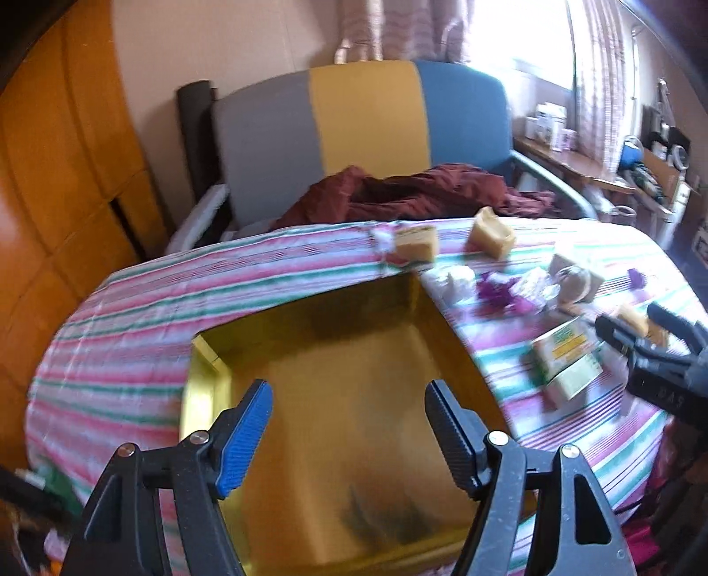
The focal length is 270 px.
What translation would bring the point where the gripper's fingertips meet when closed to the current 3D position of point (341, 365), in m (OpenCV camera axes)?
(-0.006, 0.026, 0.167)

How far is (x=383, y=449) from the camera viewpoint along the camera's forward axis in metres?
0.229

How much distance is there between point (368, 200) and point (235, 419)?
600 millimetres

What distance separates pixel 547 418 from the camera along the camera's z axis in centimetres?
21.2

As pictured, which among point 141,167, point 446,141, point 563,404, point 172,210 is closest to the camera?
point 563,404

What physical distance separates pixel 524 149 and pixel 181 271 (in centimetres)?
141.7

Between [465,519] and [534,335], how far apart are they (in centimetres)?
23.3

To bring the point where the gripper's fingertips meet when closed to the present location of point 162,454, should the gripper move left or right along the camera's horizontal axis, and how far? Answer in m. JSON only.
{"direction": "left", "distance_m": 0.059}

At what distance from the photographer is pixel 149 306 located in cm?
42.5

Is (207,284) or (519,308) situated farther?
(207,284)

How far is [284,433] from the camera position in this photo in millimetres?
250

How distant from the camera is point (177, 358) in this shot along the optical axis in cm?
33.4

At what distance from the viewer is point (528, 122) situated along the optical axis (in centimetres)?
92.0

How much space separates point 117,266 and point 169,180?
552mm

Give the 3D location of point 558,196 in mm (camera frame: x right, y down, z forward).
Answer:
(697, -374, 644)

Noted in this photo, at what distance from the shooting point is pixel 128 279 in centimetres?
51.0

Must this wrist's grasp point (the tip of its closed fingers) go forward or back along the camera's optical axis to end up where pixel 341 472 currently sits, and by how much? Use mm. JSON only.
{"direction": "forward", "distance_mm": 89}

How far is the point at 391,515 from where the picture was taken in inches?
7.31

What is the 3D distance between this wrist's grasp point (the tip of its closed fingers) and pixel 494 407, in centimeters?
14.5

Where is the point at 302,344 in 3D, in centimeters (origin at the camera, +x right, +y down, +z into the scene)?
(-5.4, 4.2, 32.2)

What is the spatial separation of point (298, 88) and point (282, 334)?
2.887 feet

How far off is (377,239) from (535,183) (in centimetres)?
124.4

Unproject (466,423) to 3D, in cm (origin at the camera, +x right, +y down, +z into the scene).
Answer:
(3.9, 3.7, 7.8)

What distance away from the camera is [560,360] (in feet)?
0.768

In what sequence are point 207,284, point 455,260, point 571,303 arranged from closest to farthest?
point 571,303 < point 455,260 < point 207,284

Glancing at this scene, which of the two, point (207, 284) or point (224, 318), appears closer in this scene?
point (224, 318)

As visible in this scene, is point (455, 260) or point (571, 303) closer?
point (571, 303)
